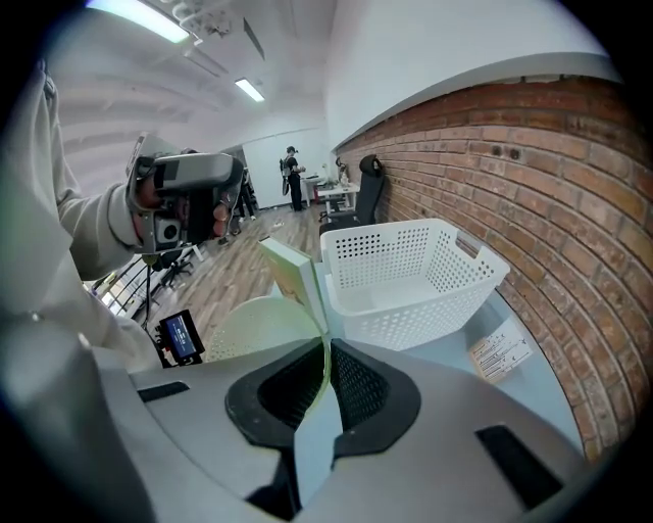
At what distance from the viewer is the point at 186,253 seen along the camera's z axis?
2.584 m

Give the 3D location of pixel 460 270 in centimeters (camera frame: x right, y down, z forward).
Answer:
(34.1, 1.8, 32.0)

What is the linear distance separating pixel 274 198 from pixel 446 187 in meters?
4.576

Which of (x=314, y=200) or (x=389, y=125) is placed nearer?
(x=389, y=125)

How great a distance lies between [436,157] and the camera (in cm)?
57.5

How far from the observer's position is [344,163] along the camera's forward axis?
2754 mm

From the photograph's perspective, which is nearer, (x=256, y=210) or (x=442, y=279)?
(x=442, y=279)

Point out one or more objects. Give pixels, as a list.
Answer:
- cup (255, 328)

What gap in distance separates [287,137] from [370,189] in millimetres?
3742

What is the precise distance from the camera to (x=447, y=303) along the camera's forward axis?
0.202 m

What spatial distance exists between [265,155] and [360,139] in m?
3.263

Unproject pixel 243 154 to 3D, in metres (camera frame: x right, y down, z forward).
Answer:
(-2.379, -3.091, 3.530)

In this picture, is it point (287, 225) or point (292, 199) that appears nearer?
point (287, 225)

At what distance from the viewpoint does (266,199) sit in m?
4.296

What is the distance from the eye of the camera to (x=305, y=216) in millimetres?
3576

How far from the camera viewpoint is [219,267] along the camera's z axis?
2247 mm

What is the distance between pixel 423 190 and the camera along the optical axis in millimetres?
745

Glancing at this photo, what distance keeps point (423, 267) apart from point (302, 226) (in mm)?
2824
